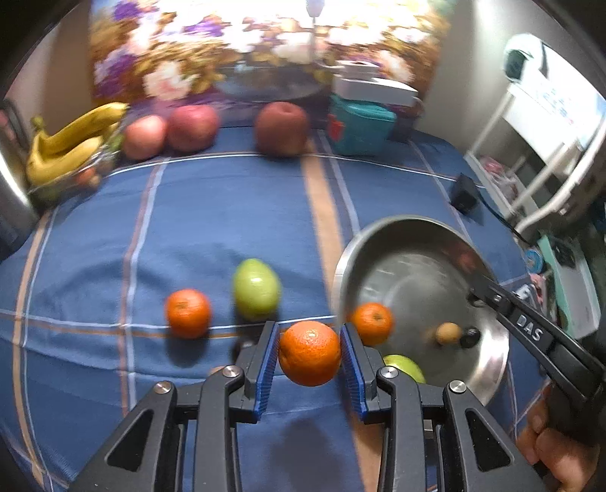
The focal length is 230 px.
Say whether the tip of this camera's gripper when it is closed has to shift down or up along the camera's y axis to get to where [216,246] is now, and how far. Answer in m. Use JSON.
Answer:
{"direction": "up", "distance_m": 0.054}

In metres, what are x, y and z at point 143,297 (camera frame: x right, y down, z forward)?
(-0.152, 0.029, 0.177)

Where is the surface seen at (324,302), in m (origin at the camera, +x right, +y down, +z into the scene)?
(0.016, 0.033, 0.208)

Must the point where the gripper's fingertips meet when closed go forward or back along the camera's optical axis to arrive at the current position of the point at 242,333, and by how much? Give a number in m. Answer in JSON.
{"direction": "forward", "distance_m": 0.053}

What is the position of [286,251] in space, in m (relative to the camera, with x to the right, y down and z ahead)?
(-0.019, -0.014, 0.221)

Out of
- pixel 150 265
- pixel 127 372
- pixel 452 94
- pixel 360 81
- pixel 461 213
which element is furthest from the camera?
pixel 452 94

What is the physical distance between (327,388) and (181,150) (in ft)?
1.109

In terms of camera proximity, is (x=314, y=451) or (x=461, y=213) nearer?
(x=314, y=451)

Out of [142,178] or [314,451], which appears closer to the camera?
[314,451]

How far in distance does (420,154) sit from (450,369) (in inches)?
14.96

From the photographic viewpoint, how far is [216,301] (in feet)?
0.624

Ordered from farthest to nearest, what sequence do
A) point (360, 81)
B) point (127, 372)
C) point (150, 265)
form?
point (360, 81) > point (150, 265) > point (127, 372)

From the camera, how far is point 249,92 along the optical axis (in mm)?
272

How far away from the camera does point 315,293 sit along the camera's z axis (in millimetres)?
209

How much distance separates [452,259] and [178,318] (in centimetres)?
30.2

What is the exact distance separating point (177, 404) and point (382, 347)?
18.1cm

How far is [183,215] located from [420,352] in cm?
28.6

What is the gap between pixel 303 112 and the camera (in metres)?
0.257

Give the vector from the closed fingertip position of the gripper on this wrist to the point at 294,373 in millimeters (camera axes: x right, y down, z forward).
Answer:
(-6, 19, -23)

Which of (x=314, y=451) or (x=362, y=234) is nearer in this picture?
(x=314, y=451)

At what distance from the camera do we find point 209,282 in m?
0.196

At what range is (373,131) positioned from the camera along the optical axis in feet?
0.923

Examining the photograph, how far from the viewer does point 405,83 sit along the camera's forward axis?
0.280 m

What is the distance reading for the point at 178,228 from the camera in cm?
21.4

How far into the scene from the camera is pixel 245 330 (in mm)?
185

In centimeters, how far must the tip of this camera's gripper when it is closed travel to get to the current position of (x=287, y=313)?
6.9

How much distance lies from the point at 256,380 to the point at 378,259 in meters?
0.191
